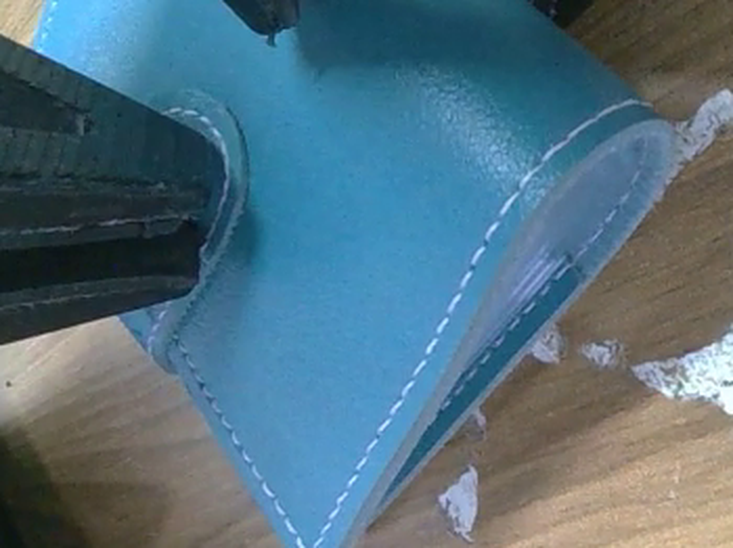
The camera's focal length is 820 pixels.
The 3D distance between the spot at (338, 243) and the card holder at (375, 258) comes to 0.6 centimeters.
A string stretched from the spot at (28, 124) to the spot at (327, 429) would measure 5.3 centimeters.
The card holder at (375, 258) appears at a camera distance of 8.9 centimeters.
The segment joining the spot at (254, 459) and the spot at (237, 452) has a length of 0.4 centimeters.
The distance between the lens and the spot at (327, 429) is 9.8 centimeters.
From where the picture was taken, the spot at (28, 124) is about 10.4 centimeters away.
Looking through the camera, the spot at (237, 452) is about 11.2 centimeters away.
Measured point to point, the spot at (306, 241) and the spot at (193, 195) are 1.7 centimeters apart.
